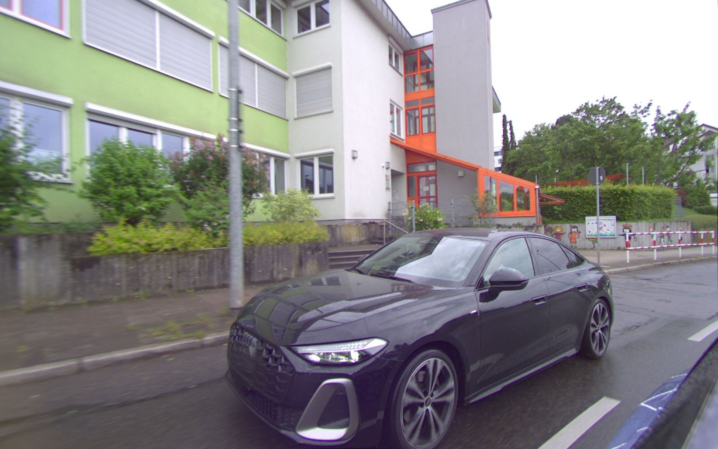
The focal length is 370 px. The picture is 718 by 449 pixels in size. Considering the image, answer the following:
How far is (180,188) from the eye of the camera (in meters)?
9.41

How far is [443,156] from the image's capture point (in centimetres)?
1754

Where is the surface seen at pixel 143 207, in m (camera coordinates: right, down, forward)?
(-4.29, -0.25, 7.56)

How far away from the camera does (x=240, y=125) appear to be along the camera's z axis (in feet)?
17.2

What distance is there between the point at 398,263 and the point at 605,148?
4657cm

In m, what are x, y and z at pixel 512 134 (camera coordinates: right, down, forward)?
(23.83, -12.46, 55.93)

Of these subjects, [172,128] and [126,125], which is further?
[172,128]

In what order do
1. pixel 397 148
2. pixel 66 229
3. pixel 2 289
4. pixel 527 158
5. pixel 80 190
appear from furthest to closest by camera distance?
pixel 527 158 → pixel 397 148 → pixel 80 190 → pixel 66 229 → pixel 2 289

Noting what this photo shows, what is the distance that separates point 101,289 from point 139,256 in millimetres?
757

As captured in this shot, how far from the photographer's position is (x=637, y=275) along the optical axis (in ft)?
33.4

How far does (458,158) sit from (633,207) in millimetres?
10249

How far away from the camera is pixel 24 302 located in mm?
5620

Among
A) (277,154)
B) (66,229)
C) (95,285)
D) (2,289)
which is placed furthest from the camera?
(277,154)

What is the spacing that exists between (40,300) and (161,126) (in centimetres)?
591

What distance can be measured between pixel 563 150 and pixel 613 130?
20.9 ft

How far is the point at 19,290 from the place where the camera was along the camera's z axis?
560cm

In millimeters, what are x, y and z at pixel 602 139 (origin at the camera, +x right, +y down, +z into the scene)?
(25220, -7841, 37660)

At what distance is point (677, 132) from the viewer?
34890 mm

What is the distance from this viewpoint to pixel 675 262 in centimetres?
1306

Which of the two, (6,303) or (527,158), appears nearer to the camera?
(6,303)

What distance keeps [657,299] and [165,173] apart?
10.6m

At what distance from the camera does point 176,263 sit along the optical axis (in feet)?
23.0

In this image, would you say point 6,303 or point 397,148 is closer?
point 6,303
